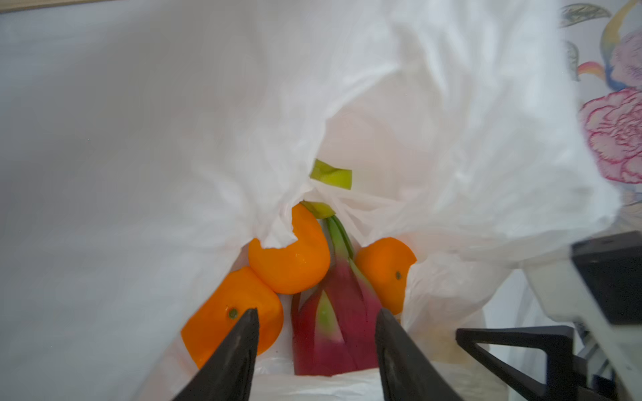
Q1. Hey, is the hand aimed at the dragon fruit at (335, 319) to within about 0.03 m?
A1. no

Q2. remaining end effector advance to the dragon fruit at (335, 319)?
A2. 4.6 cm

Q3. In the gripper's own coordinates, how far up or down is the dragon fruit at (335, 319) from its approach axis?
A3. 6.1 cm down

